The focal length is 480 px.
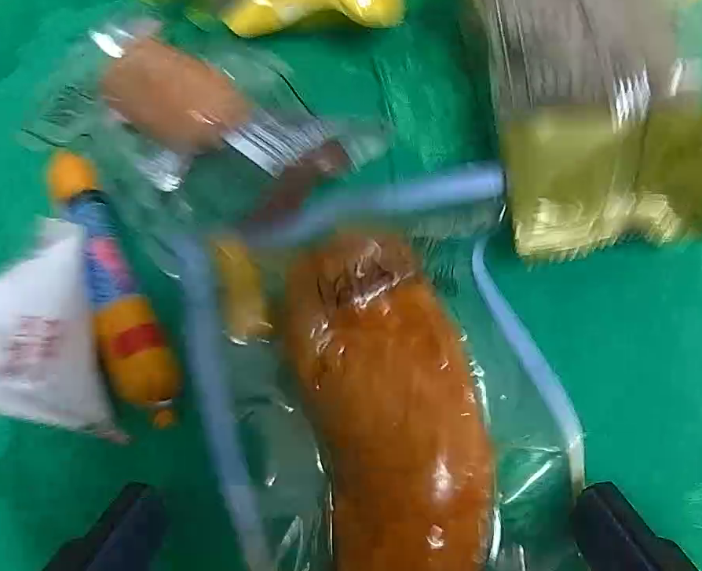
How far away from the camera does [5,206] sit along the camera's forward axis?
0.17m

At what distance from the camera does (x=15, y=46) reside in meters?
0.21

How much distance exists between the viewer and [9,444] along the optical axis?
0.452 ft

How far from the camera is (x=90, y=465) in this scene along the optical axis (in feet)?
0.44

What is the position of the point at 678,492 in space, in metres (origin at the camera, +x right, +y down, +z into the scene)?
(0.102, 0.061, 0.115)

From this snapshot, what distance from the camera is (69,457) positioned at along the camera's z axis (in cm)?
13.5

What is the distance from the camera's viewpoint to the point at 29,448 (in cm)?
13.7

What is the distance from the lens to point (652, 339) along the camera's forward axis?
130 millimetres

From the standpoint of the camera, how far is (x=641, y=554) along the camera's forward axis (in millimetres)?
69

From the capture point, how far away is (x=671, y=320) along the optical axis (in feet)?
0.43
